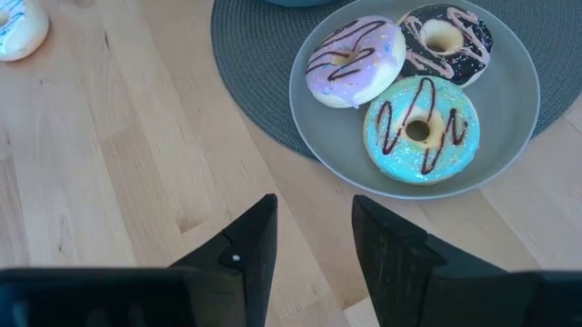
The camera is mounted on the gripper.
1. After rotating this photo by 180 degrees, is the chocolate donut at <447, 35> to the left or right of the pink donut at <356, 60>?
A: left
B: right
A
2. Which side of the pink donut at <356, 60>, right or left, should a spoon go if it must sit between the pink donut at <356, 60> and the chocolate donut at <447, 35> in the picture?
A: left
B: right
B
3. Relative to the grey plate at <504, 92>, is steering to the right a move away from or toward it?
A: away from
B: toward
B
